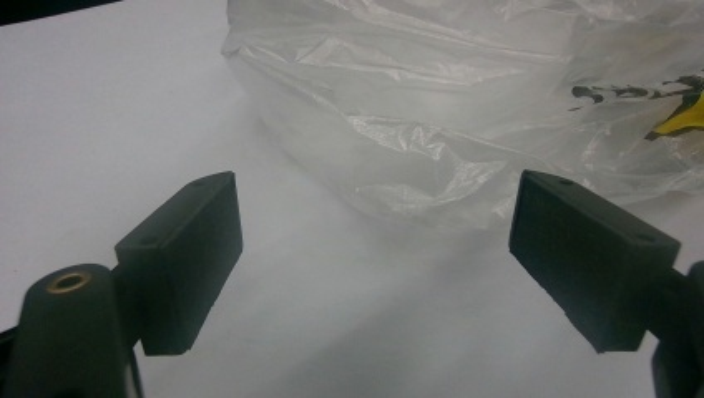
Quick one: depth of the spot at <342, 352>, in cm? 12.4 cm.
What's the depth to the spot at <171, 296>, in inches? 2.8 in.
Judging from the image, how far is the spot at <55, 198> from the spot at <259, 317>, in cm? 12.9 cm.
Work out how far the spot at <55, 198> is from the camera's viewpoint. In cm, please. 17.7 cm.
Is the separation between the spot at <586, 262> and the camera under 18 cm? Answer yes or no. Yes.
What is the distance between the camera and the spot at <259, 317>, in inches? 5.2 in.
